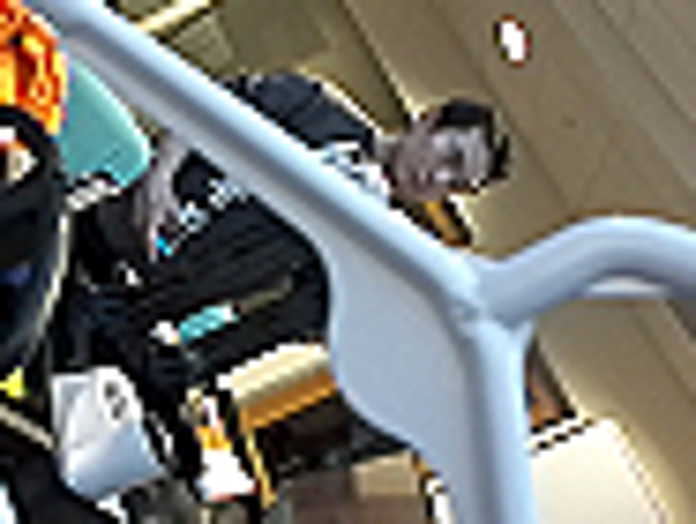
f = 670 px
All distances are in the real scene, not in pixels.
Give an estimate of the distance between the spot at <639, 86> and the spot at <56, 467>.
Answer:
2877 mm
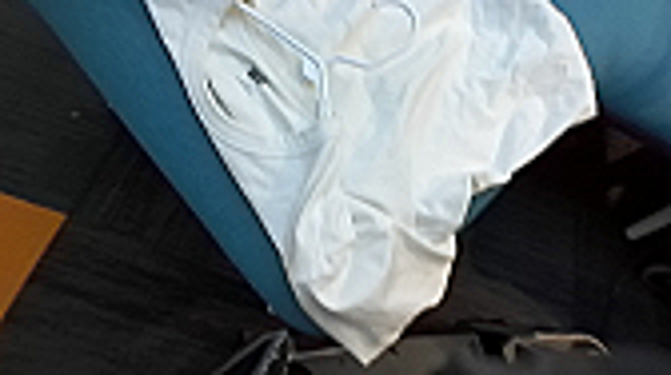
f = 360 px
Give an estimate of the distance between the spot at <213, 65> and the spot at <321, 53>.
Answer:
115 mm
